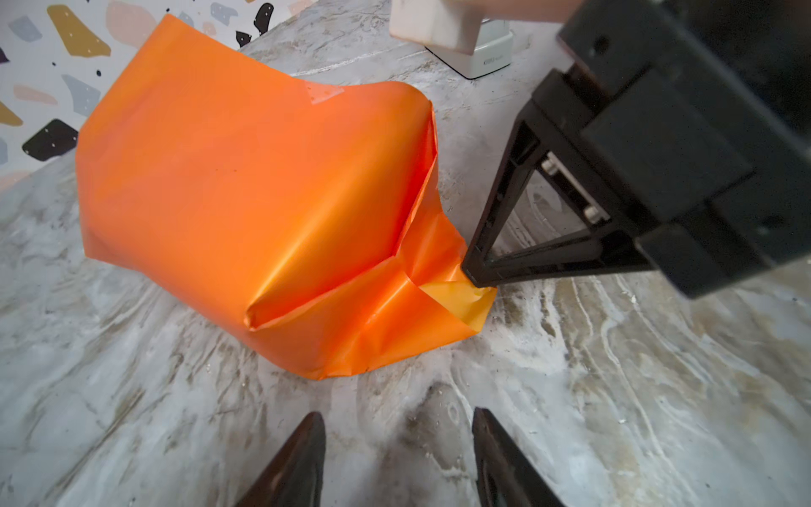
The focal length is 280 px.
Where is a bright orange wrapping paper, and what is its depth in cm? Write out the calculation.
Location: (257, 182)
Opposite edges: (249, 346), (324, 85)
Apparent span = √((324 - 249)² + (346 - 85)²) = 272 px
Real span ≈ 12.6 cm
Distance = focal length × real span / apparent span = 280 × 12.6 / 272 = 13.0 cm
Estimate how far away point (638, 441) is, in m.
0.12
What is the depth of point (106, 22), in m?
0.36
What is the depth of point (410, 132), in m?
0.14
